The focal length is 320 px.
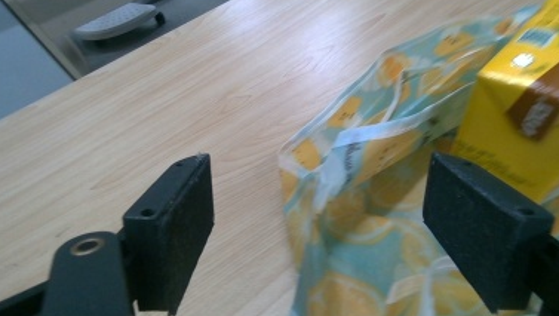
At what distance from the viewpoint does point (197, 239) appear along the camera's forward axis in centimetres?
9.0

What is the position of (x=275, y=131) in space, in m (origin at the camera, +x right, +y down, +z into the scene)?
(-0.004, -0.022, 0.266)

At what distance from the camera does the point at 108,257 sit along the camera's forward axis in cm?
6.1

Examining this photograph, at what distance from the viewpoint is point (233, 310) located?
0.19 meters

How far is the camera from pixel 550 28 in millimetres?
123

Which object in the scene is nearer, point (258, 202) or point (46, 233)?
point (258, 202)

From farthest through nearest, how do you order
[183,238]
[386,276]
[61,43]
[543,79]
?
[61,43], [386,276], [543,79], [183,238]

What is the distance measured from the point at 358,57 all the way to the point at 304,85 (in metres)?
0.06

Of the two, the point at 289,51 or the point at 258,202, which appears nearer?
the point at 258,202

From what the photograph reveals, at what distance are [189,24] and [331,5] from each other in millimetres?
183

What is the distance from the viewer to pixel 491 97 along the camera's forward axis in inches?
4.75

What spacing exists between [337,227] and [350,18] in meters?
0.26

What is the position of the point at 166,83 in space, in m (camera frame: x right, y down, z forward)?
(-0.120, -0.079, 0.344)

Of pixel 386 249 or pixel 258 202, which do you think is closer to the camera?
pixel 386 249

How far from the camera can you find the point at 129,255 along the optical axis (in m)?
0.07

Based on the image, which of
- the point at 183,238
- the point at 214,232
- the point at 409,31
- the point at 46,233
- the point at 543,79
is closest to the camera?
the point at 183,238

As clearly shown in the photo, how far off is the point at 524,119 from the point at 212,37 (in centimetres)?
34.2

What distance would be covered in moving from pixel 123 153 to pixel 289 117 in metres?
0.15

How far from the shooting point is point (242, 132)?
273 millimetres

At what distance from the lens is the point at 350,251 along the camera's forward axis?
18.2 cm

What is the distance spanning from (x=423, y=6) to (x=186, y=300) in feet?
1.15

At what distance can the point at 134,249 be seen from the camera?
0.07 metres

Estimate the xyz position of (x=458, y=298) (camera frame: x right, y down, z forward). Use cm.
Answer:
(8.8, 6.9, 15.5)
